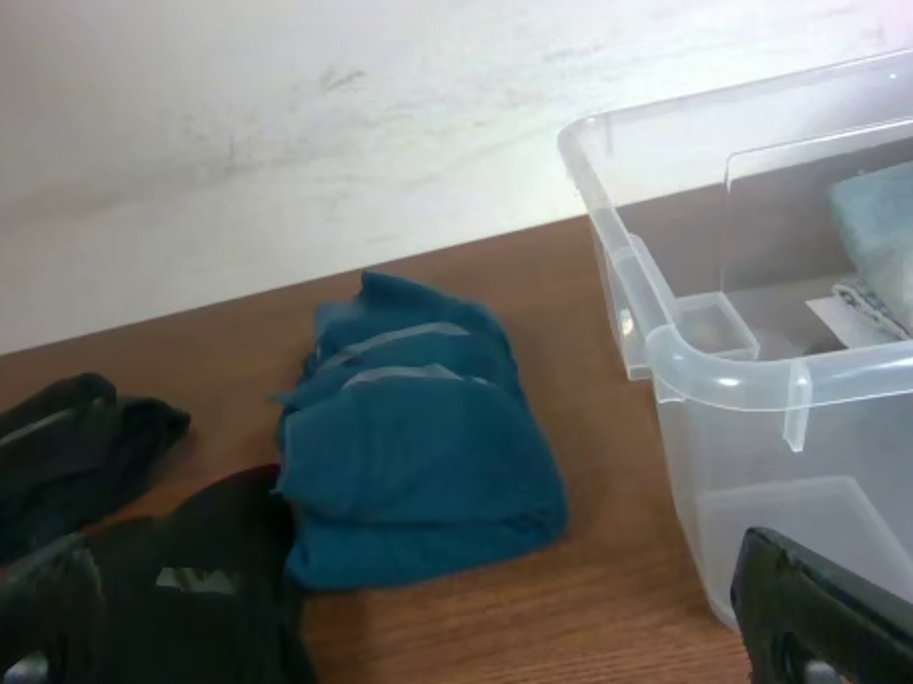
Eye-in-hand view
What's the fingertip-to-target distance if the target is the garment at (53, 462)?
1: 373 mm
2: 210 mm
Answer: 1
remaining TCP advance to the container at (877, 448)?
1: 77 mm
2: 144 mm
Answer: 1
What lateral offset separates the container from the gripper's fingertips?
1: 126 mm right
2: 126 mm left
Answer: 1
